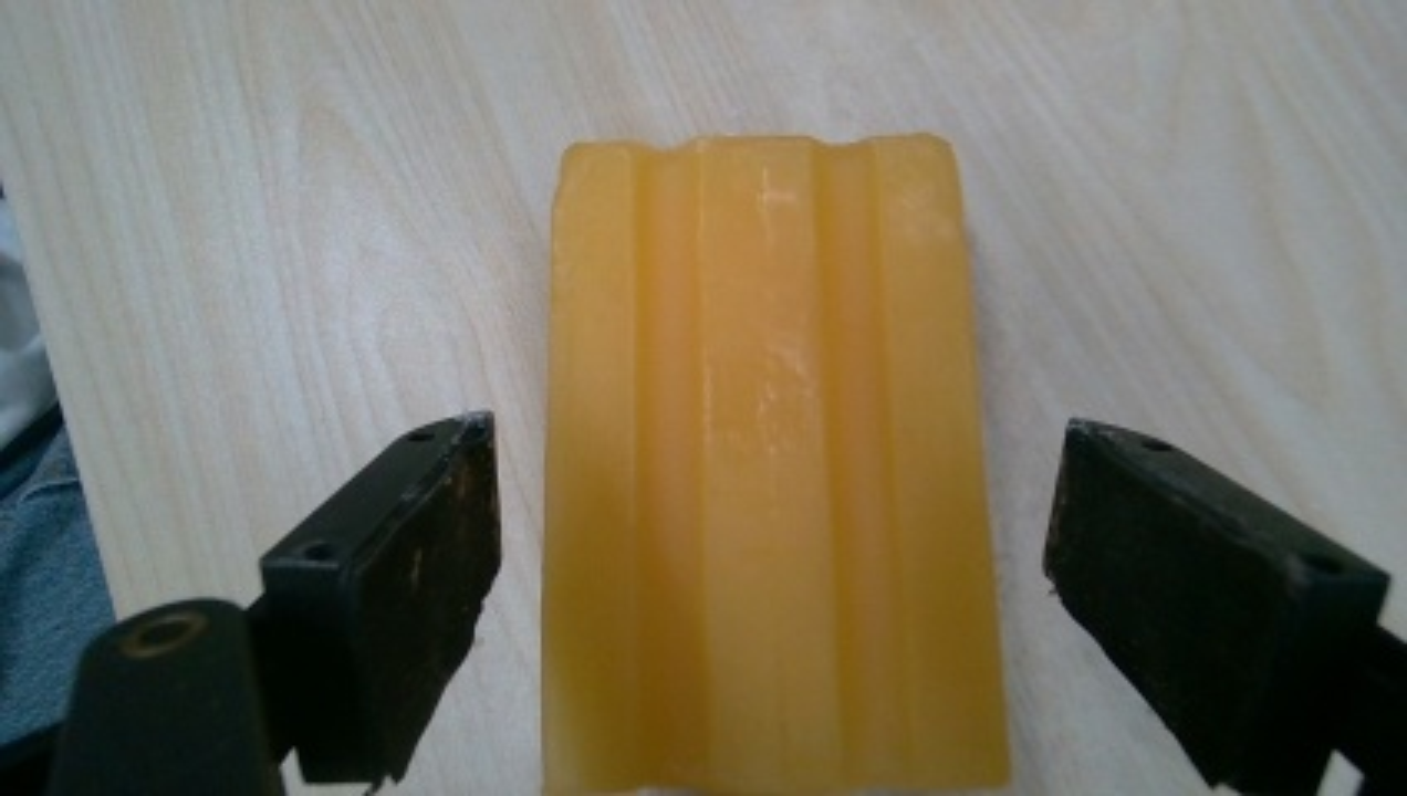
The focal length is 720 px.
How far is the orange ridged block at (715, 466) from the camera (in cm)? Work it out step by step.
True span ≈ 6.9 cm
Edge pixels: (544, 469), (982, 462)
Span in the image = √((982 - 544)² + (469 - 462)²) = 438 px
Distance from the camera = focal length × true span / span in the image = 720 × 6.9 / 438 = 11.3 cm
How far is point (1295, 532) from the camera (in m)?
0.065
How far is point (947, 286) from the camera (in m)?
0.120
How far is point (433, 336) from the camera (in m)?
0.152
